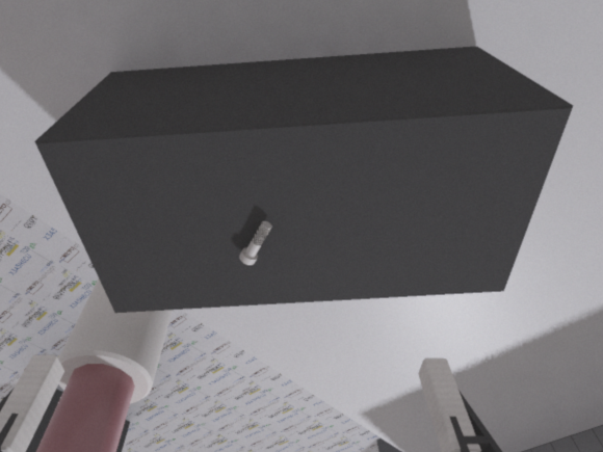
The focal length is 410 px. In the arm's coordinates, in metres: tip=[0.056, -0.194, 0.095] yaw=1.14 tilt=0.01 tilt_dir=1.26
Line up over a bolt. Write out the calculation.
Bolt: at (255, 244)
Going straight down, the gripper lands at: (254, 205)
Gap right in the image ≈ 0.000 m
Gap up in the image ≈ -0.017 m
Image right, in the arm's axes = (cos(yaw), sin(yaw)) = (cos(1.14), sin(1.14)) = (0.418, 0.909)
Image up, in the arm's axes = (-sin(yaw), cos(yaw)) = (-0.909, 0.418)
Move = gap right × image right + gap up × image up = 0.000 × (0.418, 0.909) + (-0.017) × (-0.909, 0.418) = (0.015, -0.007) m
Goal = tip + move = (0.056, -0.194) + (0.015, -0.007) = (0.071, -0.201) m
Length of the move = √(0.015² + (-0.007)²) = 0.017 m
Lined up already (within 0.02 m)? 0.017 < 0.02, so yes
